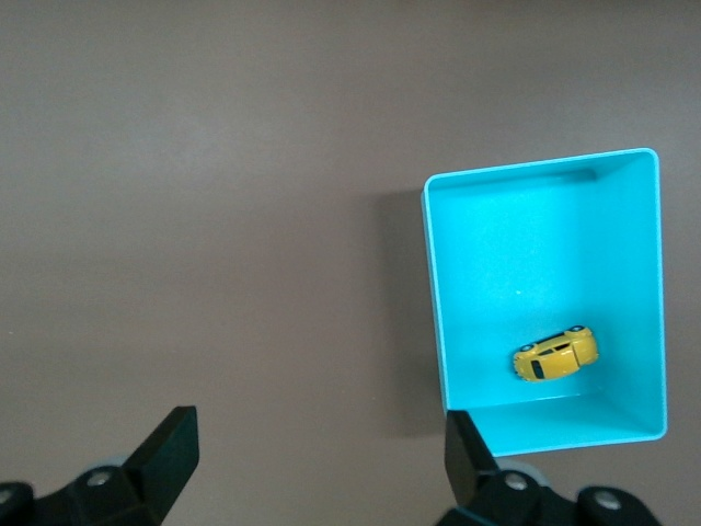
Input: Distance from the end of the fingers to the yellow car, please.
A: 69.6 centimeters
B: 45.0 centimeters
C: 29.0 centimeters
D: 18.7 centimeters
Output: B
